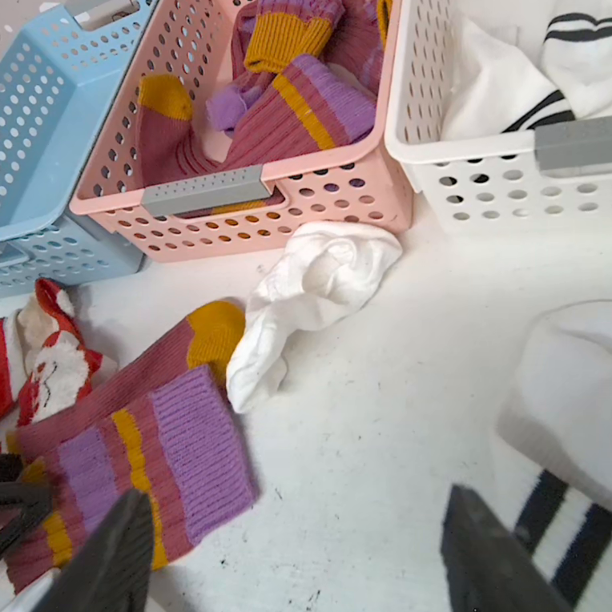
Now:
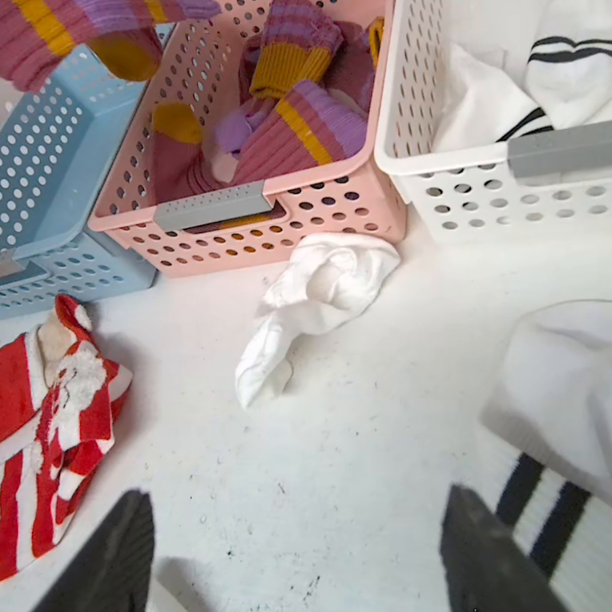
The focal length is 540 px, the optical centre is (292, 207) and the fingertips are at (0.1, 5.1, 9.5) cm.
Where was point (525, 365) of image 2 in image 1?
[543, 371]
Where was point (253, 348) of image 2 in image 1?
[245, 346]
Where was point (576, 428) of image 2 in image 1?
[601, 443]
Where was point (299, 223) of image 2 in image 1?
[298, 210]
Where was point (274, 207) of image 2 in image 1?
[273, 193]
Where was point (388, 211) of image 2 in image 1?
[395, 200]
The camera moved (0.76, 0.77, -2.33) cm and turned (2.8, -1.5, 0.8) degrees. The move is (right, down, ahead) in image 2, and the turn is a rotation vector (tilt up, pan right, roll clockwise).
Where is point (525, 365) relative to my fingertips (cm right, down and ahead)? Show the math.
Match in image 1: (543, 371)
Lens distortion: small
Without the rotation = (543, 371) rotated by (-2.8, 1.5, -0.8) degrees = (567, 399)
Disparity in x = 567 - 525 = 42 px
Pixels from centre = 567 - 292 = 275 px
Depth = (focal length * move right - pixels from centre * move ahead) / disparity = (540 * 0.76 - 275 * (-2.33)) / 42 = (410.4 - (-640.75)) / 42 = 1051.15 / 42 = 25.0 cm
Right of the camera ≈ 10.8 cm
Down from the camera ≈ 6.8 cm
Offset = (right, down, depth) - fingertips = (10.8, 6.8, 25.0) - (0.1, 5.1, 9.5) = (10.7, 1.7, 15.5) cm
Between the fingers? no
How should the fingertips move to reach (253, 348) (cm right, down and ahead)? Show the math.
Match in image 1: (245, 346)
Lens distortion: small
Without the rotation = (245, 346) rotated by (-2.8, 1.5, -0.8) degrees = (261, 375)
Disparity in y = 375 - 348 = 27 px
Pixels from centre = 375 - 207 = 168 px
Depth = (focal length * move down - pixels from centre * move ahead) / disparity = (540 * 0.77 - 168 * (-2.33)) / 27 = (415.8 - (-391.44)) / 27 = 807.24 / 27 = 29.9 cm
Right of the camera ≈ -2.2 cm
Down from the camera ≈ 7.3 cm
Offset = (right, down, depth) - fingertips = (-2.2, 7.3, 29.9) - (0.1, 5.1, 9.5) = (-2.3, 2.2, 20.4) cm
Between the fingers? no
